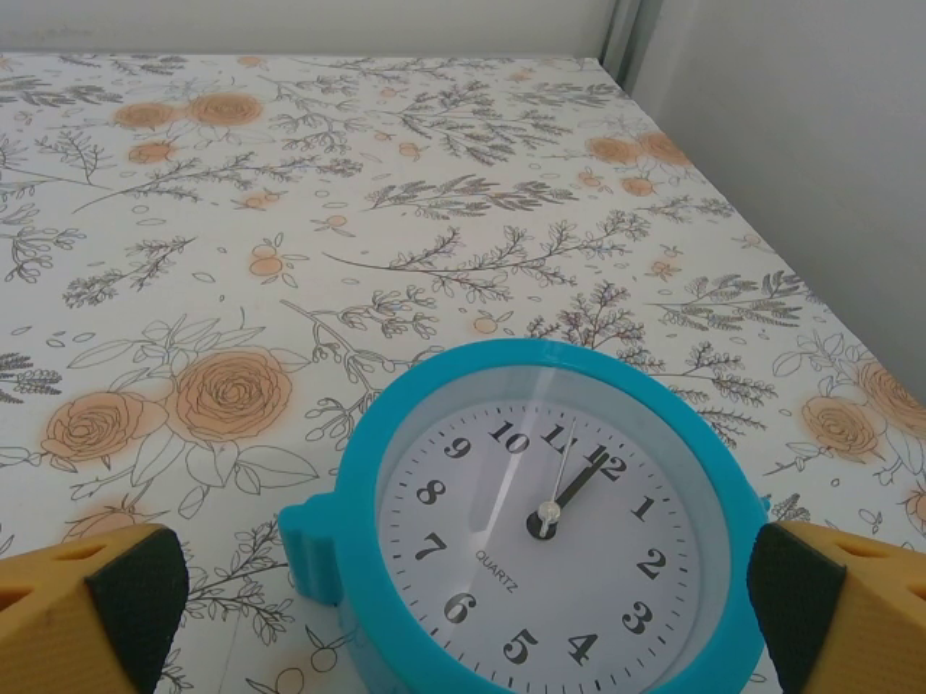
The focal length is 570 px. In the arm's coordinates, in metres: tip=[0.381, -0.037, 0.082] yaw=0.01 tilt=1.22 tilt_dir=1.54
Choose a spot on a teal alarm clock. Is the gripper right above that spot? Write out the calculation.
Teal alarm clock: pixel (536, 527)
Where the gripper would land: (449, 636)
Error right in the image ≈ 0.022 m
Error up in the image ≈ 0.027 m
Image right, in the arm's axes = (cos(yaw), sin(yaw)) = (cos(0.01), sin(0.01)) = (1.000, 0.010)
Image up, in the arm's axes = (-sin(yaw), cos(yaw)) = (-0.010, 1.000)
Move = error right × image right + error up × image up = 0.022 × (1.000, 0.010) + 0.027 × (-0.010, 1.000) = (0.022, 0.027) m
Goal = tip + move = (0.381, -0.037) + (0.022, 0.027) = (0.403, -0.010) m
Distance to move = √(0.022² + 0.027²) = 0.035 m
Lined up (within 0.02 m)? 0.035 ≥ 0.02, so no
